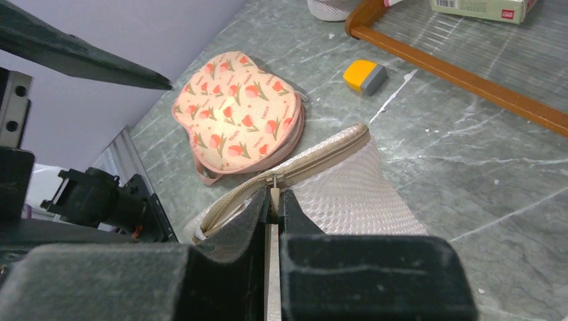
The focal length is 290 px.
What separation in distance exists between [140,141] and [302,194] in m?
0.641

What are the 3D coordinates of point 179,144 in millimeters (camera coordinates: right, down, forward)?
(-225, -31, 594)

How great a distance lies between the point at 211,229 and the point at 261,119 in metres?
0.337

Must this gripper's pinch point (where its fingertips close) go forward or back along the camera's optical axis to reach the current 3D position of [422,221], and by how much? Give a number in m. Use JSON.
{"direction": "forward", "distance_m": 0.162}

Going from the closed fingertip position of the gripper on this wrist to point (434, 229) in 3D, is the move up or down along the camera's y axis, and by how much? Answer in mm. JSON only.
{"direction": "down", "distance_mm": 55}

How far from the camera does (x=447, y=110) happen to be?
0.350 meters

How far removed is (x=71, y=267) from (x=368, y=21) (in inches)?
20.25

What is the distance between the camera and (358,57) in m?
0.458

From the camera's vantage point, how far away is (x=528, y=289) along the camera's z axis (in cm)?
24.7

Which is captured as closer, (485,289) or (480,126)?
(485,289)

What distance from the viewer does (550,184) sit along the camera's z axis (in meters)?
0.271

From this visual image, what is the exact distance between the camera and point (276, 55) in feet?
1.853

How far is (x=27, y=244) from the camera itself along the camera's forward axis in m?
0.125

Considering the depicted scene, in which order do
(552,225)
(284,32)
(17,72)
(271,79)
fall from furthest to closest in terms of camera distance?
(284,32)
(271,79)
(552,225)
(17,72)

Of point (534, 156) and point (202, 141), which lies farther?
point (202, 141)

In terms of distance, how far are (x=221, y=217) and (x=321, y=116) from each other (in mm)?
313

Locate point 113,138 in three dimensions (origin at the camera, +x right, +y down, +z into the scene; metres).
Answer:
(-0.449, -0.052, 0.738)

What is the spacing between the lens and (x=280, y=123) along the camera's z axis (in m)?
0.448

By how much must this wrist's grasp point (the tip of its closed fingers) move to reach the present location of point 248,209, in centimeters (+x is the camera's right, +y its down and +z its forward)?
(-0.9, 0.0, -4.0)

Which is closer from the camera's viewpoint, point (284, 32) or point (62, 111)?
point (284, 32)

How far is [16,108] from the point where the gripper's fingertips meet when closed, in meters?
0.156

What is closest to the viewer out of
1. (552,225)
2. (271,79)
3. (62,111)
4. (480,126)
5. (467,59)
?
(552,225)

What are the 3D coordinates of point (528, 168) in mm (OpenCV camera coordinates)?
(238, 9, 285)

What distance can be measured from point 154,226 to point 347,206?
0.447 metres

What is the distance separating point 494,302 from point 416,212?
0.337ft

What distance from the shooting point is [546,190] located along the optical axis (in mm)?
271

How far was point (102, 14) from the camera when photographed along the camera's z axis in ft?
1.929
